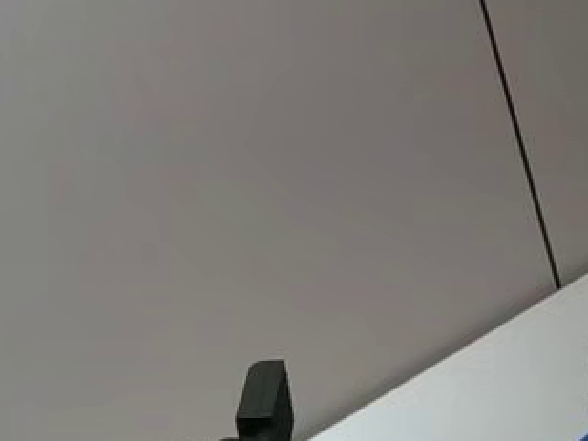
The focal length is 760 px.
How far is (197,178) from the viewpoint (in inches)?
19.18

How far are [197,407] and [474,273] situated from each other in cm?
21.8

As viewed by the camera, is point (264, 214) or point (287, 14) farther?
point (264, 214)

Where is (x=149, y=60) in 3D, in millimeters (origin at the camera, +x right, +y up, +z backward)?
(-85, 96, -458)

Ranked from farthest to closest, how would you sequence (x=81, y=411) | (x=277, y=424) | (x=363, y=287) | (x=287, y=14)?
(x=363, y=287) → (x=81, y=411) → (x=287, y=14) → (x=277, y=424)

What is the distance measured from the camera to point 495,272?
0.577m

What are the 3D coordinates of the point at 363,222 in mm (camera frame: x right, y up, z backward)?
(49, -1, -530)

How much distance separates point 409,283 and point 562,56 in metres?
0.208

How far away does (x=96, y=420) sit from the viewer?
51.0cm

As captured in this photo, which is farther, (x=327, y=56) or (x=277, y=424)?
(x=327, y=56)

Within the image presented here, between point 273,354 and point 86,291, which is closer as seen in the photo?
point 86,291

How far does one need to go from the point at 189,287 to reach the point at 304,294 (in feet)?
0.256

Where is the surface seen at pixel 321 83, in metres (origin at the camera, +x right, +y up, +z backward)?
(0.018, 0.090, -0.493)

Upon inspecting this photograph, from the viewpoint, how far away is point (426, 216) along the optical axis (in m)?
0.545

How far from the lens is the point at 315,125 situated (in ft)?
1.641

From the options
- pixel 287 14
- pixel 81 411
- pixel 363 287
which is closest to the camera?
pixel 287 14

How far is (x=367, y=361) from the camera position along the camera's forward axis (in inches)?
22.12

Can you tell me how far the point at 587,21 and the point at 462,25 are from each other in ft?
0.363

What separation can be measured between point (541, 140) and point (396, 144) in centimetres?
12.4

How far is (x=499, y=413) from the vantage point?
0.485 m

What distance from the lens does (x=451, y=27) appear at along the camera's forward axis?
1.674ft

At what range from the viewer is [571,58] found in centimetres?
54.6

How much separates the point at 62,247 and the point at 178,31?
0.473ft
